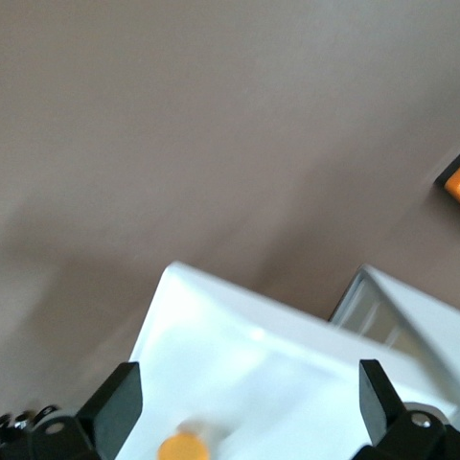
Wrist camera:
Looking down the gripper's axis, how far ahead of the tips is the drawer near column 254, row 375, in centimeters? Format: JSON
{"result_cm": 9}
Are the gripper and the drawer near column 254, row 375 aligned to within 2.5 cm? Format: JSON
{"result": false}
